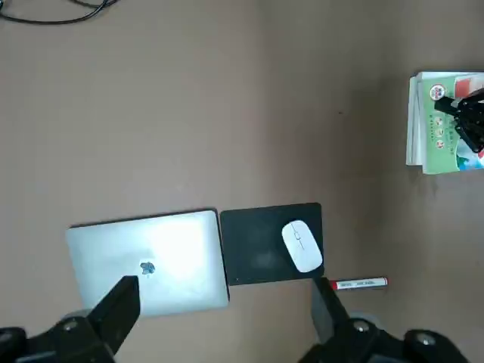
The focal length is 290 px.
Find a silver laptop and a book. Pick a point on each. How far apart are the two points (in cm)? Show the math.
Silver laptop: pixel (172, 251), depth ~ 59.9 cm
Book: pixel (435, 147), depth ~ 54.8 cm
Difference in the image plane ~ 54.8 cm
Depth difference = 59.9 - 54.8 = 5.1 cm
Total distance = sqrt(difference in the image plane**2 + depth difference**2) = sqrt(54.8**2 + 5.1**2) = 55.0 cm
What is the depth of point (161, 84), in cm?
55.9
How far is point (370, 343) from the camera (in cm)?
8.7
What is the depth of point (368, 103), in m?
0.58
